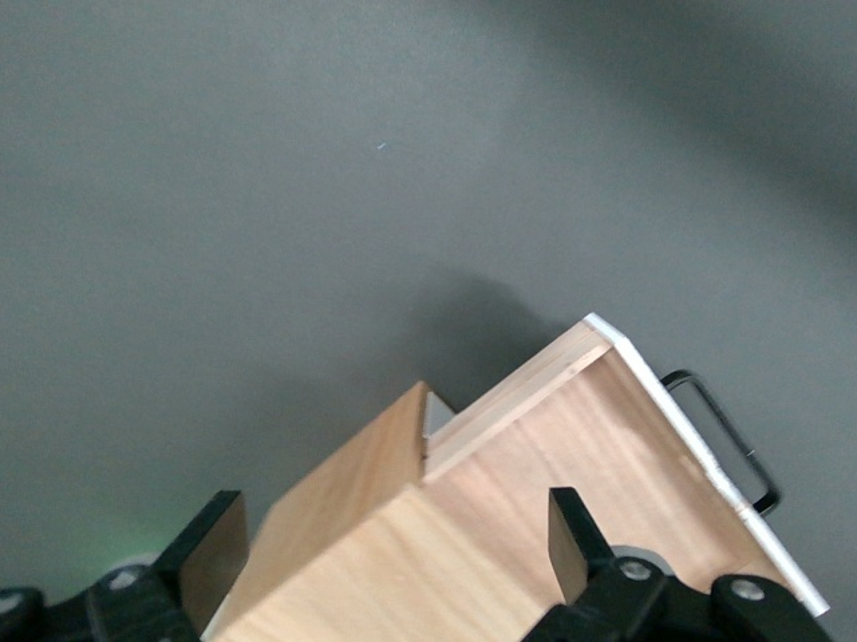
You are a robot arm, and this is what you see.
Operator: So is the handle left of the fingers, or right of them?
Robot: right
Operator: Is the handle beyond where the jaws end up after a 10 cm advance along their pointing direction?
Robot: Yes
